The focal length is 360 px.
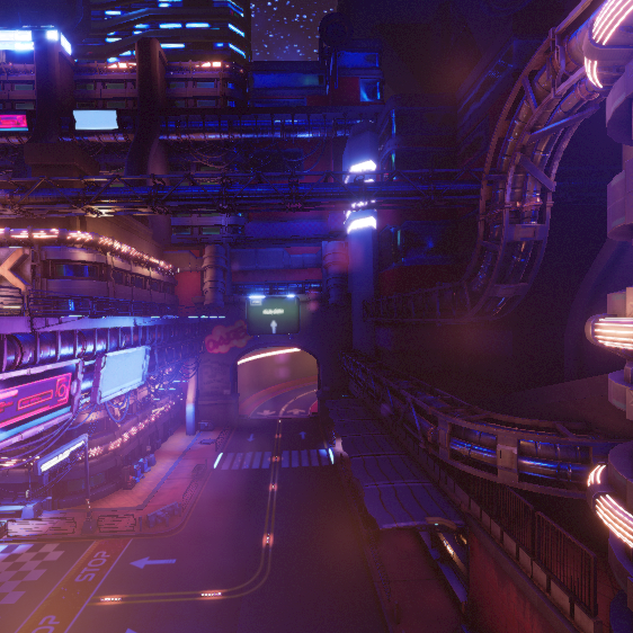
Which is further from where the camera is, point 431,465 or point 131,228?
point 131,228

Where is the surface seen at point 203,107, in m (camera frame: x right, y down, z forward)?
(-19.02, -34.69, 60.39)

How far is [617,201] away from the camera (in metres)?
9.70

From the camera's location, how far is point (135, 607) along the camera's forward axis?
18718mm

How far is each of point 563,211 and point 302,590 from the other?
36.2m

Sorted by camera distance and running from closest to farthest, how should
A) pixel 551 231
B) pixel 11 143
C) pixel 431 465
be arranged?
pixel 431 465, pixel 551 231, pixel 11 143

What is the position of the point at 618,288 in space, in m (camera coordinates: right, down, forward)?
(15.78, -1.39, 19.75)

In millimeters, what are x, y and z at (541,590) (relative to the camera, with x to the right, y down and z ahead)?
(7498, 9217, 12163)

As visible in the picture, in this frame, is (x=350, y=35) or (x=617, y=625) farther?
(x=350, y=35)

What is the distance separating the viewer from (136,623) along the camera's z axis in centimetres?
1770

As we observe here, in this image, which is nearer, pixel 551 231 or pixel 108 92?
pixel 551 231

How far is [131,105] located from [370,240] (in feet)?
153

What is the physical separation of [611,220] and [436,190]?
59.2 ft

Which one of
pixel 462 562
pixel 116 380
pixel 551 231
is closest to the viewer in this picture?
pixel 462 562

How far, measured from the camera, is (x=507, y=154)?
17659 mm

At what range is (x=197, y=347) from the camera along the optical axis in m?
47.3

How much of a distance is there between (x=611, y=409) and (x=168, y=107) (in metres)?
69.6

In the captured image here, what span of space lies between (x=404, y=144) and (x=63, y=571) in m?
49.7

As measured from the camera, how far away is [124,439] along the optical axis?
32.8 meters

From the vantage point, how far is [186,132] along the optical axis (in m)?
55.3

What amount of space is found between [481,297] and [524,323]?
55.8 feet

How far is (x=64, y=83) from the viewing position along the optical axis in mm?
56444

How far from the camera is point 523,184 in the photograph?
59.5 feet
